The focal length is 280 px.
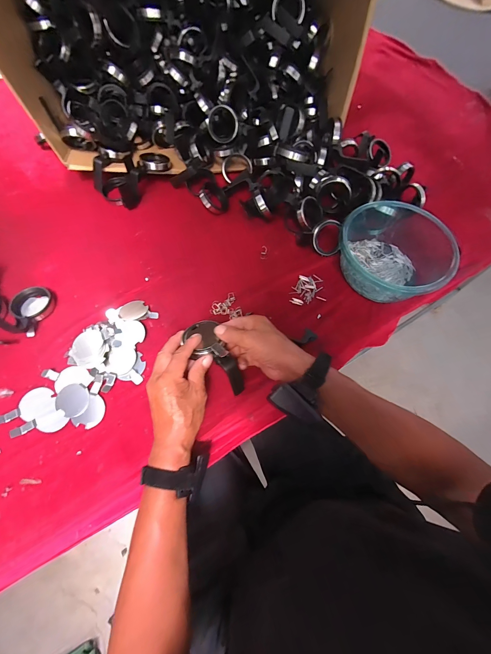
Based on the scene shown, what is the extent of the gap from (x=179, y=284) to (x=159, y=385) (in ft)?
0.897

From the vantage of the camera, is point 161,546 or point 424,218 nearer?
point 161,546

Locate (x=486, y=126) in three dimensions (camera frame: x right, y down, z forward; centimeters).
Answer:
(75.9, -63.2, 88.5)

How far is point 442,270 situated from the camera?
0.577m

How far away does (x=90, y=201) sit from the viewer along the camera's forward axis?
26.57 inches

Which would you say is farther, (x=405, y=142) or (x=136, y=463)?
(x=405, y=142)

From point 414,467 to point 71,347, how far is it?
56.2cm

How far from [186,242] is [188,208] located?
0.349 feet

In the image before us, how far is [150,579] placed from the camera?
1.011ft

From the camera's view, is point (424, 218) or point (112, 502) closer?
point (112, 502)

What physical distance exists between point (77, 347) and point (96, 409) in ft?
0.394

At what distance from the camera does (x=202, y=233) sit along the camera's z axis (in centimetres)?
64.4

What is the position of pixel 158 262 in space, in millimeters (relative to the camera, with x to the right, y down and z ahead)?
(-189, -141, 608)

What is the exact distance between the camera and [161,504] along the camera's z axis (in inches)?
13.44

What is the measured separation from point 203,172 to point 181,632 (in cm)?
80.3

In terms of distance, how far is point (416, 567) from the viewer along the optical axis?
28.1 cm

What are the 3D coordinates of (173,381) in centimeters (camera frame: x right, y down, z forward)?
(-9.8, 7.3, 38.0)

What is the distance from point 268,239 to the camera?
2.078 ft

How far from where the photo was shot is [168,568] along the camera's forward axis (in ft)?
1.041

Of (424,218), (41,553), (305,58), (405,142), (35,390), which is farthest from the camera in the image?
(405,142)

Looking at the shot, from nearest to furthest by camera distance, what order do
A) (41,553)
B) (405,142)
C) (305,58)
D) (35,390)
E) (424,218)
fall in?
(41,553), (35,390), (424,218), (305,58), (405,142)

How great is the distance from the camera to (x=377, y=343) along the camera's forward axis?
603 millimetres

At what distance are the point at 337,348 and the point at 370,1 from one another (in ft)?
2.065
